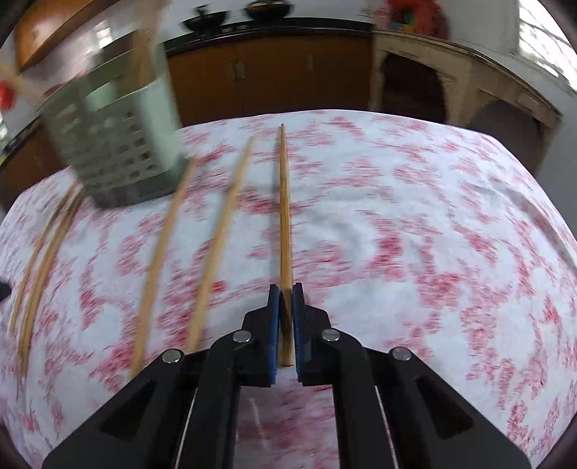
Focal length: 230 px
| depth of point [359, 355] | 0.067 m |
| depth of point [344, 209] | 0.175 m |
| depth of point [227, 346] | 0.071 m |
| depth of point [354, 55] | 0.964 m |
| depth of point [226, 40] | 0.852 m |
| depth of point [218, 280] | 0.139 m |
